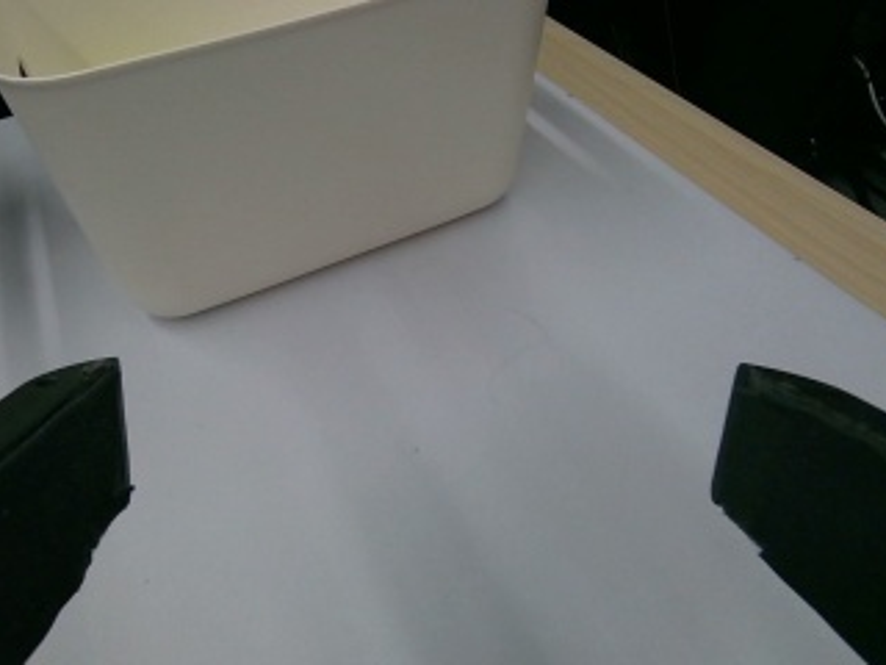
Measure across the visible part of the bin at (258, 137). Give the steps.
True size: about 24.0 cm
Opposite edges: (45, 159), (516, 159)
Apparent size = 516 - 45 = 471 px
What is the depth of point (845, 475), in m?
0.066
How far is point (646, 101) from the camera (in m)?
0.469
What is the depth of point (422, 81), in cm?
27.5
